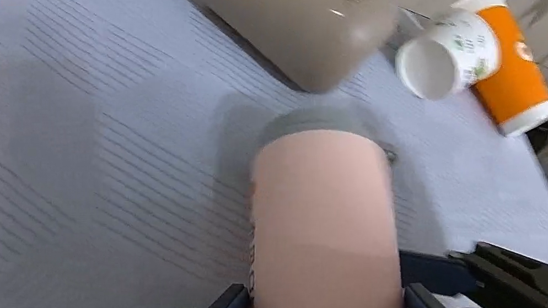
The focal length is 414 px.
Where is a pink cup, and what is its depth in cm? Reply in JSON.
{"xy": [324, 253], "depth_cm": 13.3}
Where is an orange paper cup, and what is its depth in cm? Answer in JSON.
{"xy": [512, 71], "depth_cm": 33.7}
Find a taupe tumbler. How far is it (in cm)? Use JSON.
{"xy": [291, 17], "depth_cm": 20.0}
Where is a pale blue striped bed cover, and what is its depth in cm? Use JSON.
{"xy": [43, 121], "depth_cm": 15.2}
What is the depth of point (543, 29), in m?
0.827
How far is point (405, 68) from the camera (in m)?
0.307
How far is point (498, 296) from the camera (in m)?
0.154
